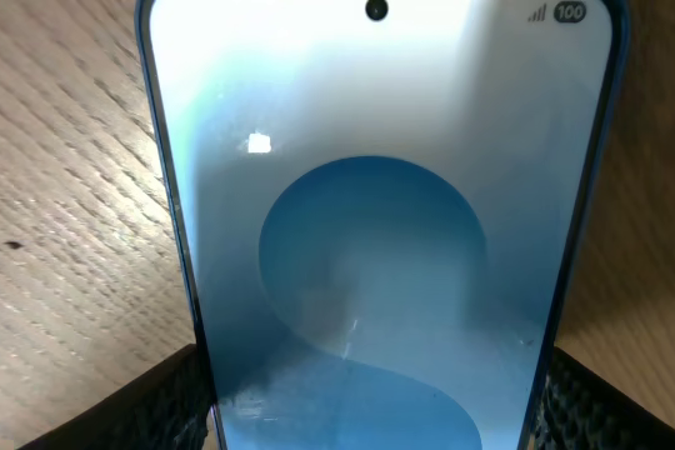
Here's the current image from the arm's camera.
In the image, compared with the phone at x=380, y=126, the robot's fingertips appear lower.
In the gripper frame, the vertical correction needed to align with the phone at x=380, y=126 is 5.6 cm up.
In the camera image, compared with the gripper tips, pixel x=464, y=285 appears higher.
